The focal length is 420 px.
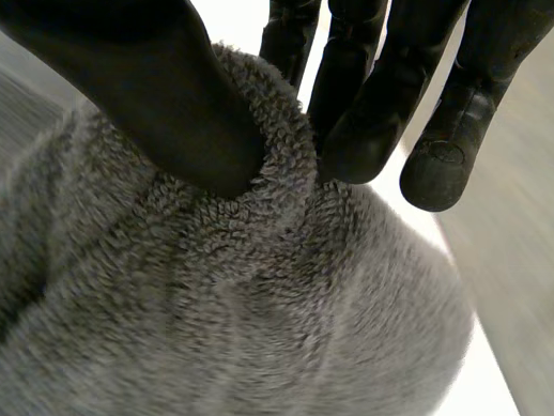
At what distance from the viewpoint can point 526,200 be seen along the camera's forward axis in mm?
624

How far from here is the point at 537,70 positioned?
0.659 metres

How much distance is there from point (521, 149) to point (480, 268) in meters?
0.202

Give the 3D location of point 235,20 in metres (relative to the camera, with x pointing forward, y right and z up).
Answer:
(0.510, -0.049, 0.225)

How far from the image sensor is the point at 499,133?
26.67 inches

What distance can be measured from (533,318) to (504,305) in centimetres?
4.2

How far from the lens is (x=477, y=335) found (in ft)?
1.932

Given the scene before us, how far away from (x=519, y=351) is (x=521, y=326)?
0.114 feet

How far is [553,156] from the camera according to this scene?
61.3cm

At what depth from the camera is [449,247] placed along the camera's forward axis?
2.261ft

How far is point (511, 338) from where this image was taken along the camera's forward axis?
1.941 ft

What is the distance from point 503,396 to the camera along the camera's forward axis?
54.4 cm

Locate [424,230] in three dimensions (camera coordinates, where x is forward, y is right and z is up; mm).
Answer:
(655, 232, -36)

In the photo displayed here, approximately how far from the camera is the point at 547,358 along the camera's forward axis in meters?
0.555

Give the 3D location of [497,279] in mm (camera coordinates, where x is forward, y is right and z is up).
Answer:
(624, 338, -110)
